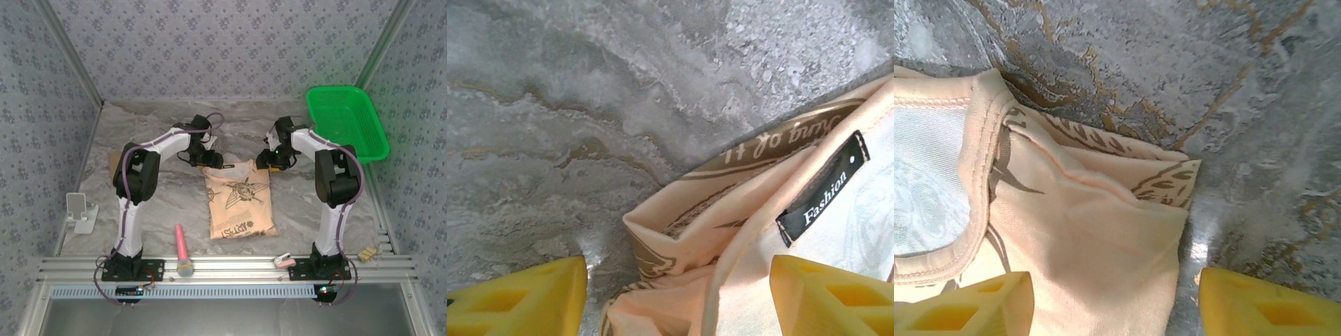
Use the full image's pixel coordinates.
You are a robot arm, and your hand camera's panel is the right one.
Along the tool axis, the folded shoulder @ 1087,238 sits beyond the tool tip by 0.010 m.
